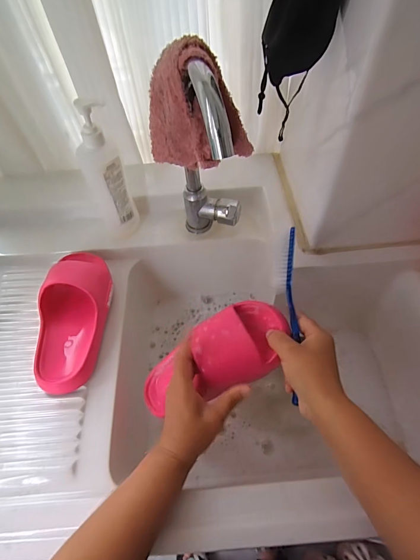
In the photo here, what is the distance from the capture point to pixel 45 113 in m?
0.579

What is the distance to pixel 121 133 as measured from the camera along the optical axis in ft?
1.969

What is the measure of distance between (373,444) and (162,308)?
470 millimetres

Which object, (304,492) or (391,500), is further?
(304,492)

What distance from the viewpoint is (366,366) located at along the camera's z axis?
1.987 ft

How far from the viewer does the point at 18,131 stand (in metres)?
0.612

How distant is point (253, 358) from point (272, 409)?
211 millimetres

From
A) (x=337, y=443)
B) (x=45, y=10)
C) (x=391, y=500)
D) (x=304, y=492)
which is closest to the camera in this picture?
(x=391, y=500)

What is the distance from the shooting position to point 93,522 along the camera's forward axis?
0.314 metres

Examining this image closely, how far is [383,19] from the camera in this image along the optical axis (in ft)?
0.963

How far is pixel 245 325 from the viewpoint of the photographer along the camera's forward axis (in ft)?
1.458

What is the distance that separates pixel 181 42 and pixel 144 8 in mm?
227

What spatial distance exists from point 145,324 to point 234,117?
0.395 meters

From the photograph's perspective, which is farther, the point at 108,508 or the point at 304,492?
the point at 304,492

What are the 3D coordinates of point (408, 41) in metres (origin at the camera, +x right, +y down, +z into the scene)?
(0.177, -0.213, 0.300)

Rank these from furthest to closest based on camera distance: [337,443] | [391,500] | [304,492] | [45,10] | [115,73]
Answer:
[115,73] > [45,10] > [304,492] > [337,443] > [391,500]

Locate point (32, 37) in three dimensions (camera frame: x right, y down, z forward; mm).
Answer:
(-255, -348, 483)

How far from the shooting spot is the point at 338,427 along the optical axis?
32.3cm

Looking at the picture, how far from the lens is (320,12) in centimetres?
34.9

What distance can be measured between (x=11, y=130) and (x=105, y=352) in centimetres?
44.0

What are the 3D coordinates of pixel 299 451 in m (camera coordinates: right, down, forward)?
(0.139, 0.266, 0.521)

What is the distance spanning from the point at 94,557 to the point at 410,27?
20.96 inches
